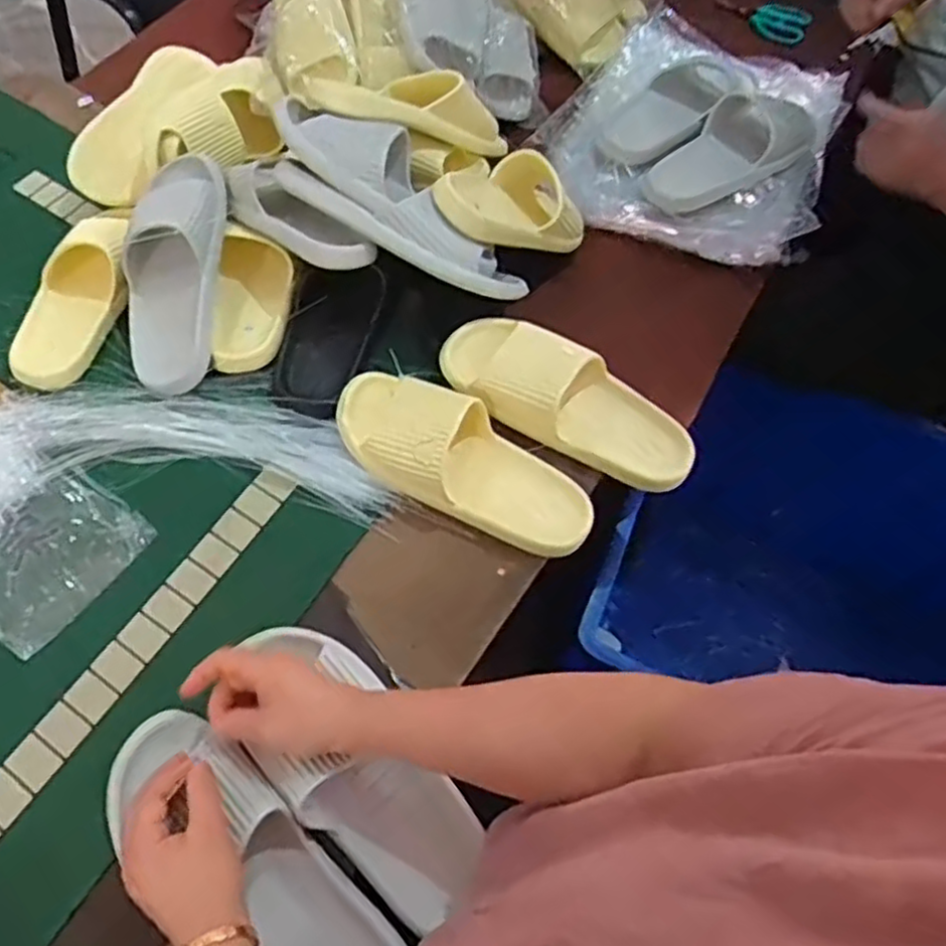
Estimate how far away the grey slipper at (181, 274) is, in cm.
73.6
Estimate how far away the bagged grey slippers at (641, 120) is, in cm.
90.3
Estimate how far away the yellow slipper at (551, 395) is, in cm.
70.0
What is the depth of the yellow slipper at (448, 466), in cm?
66.9
